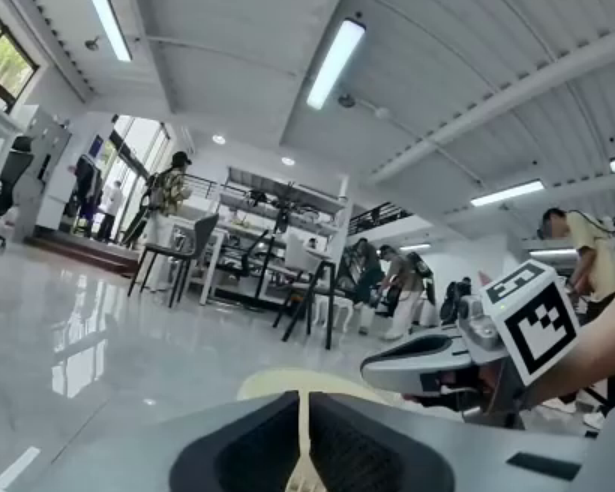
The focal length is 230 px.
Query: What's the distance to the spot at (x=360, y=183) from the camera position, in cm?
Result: 442.9 centimeters
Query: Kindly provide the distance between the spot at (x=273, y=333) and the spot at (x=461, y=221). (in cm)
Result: 494.5 centimeters
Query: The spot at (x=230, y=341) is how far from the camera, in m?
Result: 1.176 meters
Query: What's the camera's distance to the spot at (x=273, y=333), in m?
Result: 1.673 meters
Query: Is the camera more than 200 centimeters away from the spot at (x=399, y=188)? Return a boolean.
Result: true
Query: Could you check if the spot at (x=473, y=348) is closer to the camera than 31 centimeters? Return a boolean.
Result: true
